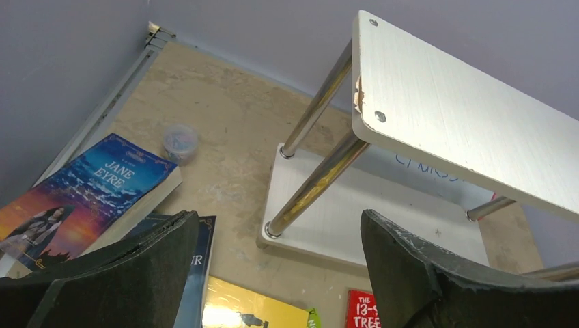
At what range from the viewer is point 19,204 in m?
0.372

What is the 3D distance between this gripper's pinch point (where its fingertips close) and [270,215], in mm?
340

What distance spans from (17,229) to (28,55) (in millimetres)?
220

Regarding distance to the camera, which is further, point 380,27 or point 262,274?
point 262,274

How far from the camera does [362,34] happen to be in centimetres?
31.6

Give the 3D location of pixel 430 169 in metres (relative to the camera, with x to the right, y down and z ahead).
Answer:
(0.309, 0.007, 0.662)

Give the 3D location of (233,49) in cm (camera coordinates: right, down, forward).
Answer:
(-14.9, -29.1, 72.6)

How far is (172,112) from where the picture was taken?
1.938 ft

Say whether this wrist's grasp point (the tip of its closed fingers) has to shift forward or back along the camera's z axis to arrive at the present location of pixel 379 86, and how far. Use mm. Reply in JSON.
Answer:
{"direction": "forward", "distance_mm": 127}

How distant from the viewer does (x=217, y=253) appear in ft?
1.585

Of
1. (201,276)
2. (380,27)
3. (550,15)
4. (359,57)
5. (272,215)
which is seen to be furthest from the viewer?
(550,15)

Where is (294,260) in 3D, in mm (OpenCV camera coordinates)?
(1, 169, 528)

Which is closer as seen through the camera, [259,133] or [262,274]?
[262,274]

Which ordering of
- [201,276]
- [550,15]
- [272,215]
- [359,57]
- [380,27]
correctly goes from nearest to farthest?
[359,57], [380,27], [201,276], [272,215], [550,15]

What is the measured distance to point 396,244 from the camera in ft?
0.320

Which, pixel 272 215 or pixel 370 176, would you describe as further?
pixel 370 176

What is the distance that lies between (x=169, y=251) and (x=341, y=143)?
0.676 feet

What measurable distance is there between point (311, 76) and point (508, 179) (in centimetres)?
56.4

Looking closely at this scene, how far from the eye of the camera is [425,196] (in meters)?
0.650

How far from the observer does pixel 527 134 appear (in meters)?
0.351

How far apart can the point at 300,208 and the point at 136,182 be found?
0.247 meters

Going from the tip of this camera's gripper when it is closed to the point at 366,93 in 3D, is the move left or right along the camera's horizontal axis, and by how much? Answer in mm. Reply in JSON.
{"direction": "right", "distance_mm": 72}

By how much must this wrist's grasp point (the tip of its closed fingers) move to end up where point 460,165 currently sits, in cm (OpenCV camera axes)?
(15.7, -2.7, 11.4)

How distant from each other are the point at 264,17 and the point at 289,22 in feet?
0.183

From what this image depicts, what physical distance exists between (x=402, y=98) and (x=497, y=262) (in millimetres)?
677

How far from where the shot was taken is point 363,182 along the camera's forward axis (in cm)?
60.1

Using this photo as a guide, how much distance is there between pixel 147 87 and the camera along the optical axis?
601 millimetres
